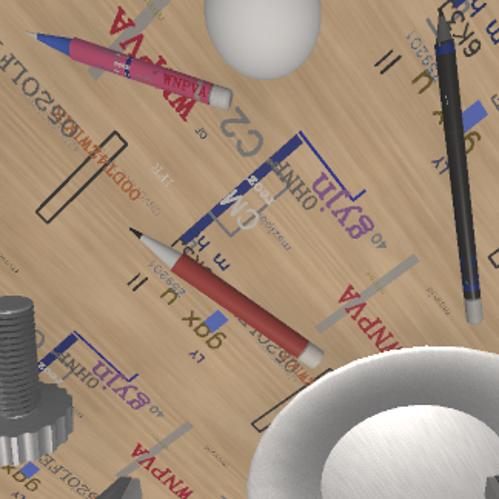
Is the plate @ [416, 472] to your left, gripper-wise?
No
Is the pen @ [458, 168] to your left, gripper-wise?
No
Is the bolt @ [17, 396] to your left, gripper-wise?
Yes
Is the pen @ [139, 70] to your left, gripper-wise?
Yes
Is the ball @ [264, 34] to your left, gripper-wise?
Yes
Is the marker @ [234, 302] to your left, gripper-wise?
Yes
